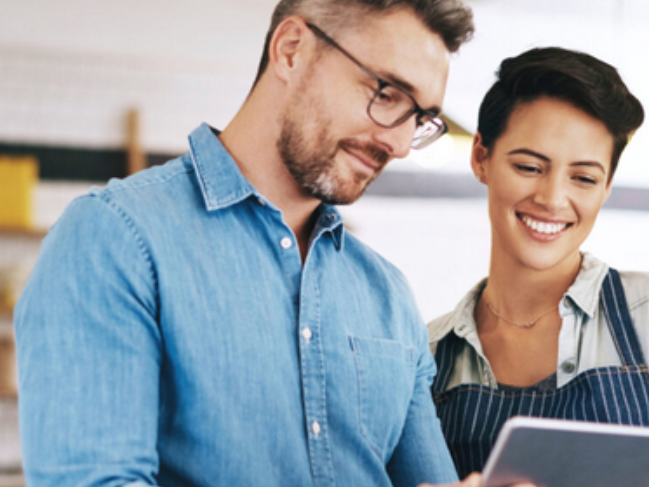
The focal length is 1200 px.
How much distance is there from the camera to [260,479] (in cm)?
150

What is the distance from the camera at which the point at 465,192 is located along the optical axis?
9.01m

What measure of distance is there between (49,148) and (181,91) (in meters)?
1.00

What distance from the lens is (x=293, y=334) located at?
5.18 feet

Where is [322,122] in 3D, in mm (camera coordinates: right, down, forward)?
(-3, -165, 1653)

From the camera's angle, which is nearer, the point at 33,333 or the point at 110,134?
the point at 33,333

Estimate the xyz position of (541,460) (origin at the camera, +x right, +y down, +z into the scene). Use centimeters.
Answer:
(24, 24, 132)

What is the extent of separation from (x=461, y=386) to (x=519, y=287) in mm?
211

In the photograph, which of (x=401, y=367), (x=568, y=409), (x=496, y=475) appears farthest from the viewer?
(x=568, y=409)

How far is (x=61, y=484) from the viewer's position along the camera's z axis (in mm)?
1359

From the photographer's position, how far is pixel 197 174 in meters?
1.64

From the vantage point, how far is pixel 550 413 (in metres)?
2.04

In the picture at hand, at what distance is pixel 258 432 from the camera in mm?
1504

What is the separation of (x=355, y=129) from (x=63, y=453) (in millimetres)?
600

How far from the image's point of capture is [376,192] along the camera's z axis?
8.77 metres

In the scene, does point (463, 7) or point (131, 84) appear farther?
point (131, 84)

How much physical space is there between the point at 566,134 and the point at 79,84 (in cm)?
636

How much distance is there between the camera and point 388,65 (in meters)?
1.67

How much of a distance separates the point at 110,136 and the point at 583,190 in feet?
20.9

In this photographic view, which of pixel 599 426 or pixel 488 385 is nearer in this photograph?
pixel 599 426

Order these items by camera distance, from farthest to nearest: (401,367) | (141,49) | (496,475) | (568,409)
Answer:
(141,49) → (568,409) → (401,367) → (496,475)

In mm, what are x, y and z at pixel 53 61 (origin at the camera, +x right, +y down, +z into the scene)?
(-1805, -1207, 8004)

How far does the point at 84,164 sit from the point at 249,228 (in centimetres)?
663
